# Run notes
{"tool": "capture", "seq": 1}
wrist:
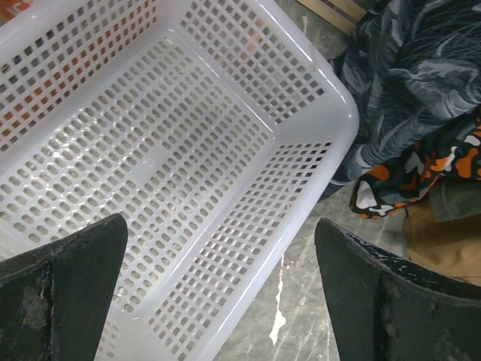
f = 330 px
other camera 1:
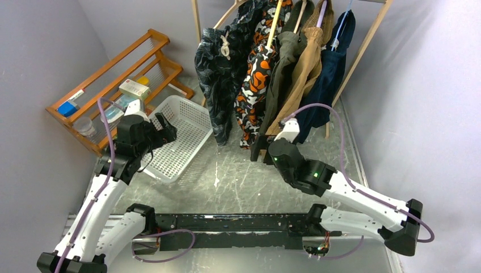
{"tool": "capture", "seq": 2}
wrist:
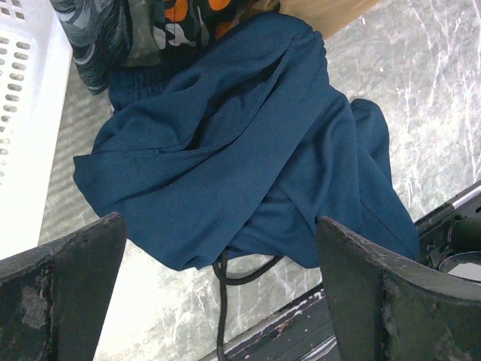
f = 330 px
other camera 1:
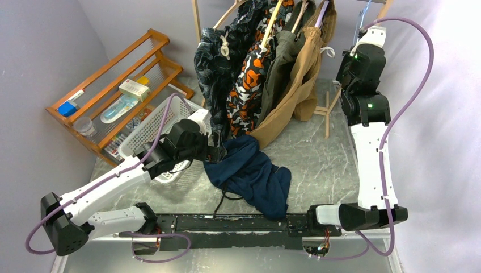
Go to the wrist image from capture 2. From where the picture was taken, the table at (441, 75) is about 47.9 centimetres away.
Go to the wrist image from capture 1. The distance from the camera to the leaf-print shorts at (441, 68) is 22.4 centimetres.
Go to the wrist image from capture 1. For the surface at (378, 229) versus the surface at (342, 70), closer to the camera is the surface at (342, 70).
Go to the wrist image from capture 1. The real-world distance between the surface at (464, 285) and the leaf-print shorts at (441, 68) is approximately 20.1 centimetres.
